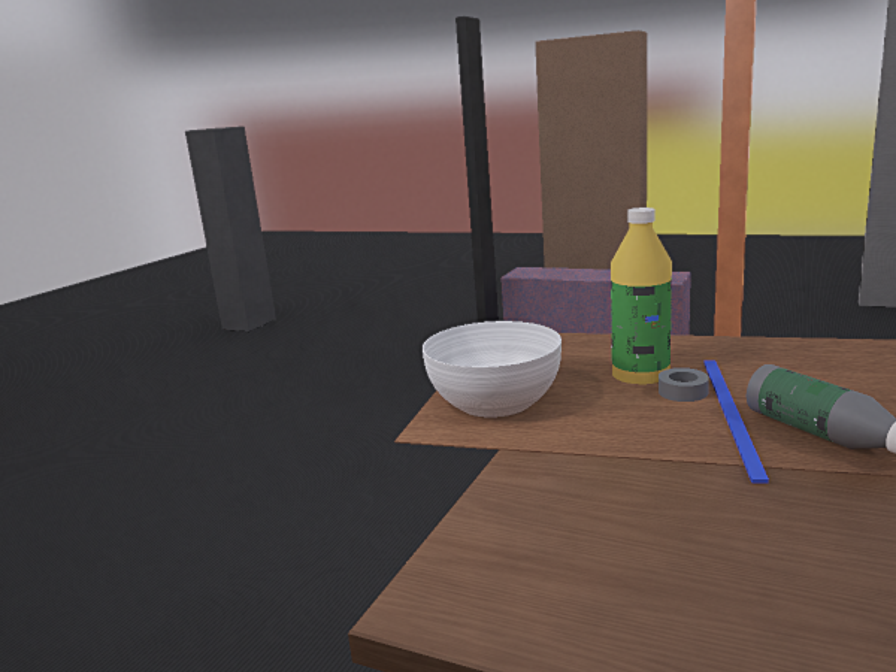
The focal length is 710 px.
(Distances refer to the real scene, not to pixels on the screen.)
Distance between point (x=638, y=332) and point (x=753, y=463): 22.7 cm
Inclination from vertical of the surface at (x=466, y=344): 11 degrees
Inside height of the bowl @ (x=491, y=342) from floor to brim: 6.8 cm
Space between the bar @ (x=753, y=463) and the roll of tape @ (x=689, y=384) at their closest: 0.8 cm
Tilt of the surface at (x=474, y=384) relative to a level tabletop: 81 degrees
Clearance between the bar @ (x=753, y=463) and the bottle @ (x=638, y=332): 4.4 cm
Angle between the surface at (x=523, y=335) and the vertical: 6 degrees
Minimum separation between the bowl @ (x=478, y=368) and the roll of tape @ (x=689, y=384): 11.5 cm
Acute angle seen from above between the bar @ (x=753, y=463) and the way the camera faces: 13 degrees
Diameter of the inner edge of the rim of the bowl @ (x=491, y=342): 15.5 cm
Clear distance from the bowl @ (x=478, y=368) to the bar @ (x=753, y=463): 17.9 cm
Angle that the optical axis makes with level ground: 18 degrees
